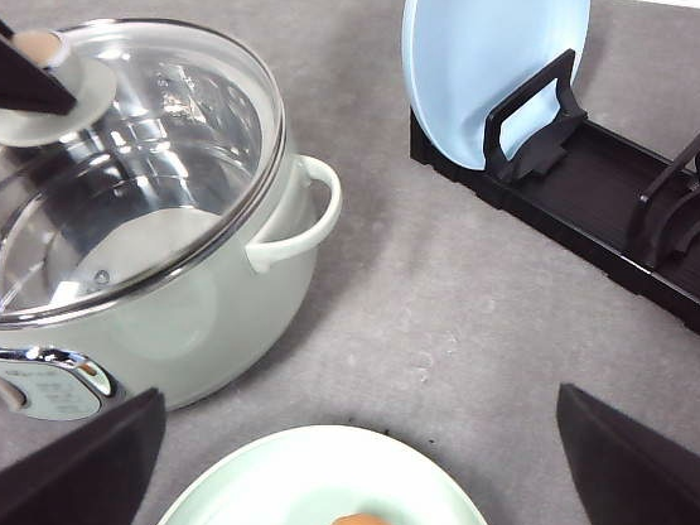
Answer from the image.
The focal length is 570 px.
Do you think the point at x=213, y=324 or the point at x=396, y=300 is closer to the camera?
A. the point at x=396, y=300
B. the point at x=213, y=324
B.
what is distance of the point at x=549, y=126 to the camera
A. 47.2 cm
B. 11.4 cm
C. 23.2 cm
A.
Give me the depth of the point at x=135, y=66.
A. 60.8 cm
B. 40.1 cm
B.
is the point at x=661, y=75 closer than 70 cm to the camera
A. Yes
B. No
A.
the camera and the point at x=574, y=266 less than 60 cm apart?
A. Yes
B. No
A.
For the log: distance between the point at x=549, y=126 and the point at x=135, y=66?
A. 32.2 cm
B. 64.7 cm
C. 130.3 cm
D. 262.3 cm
A.
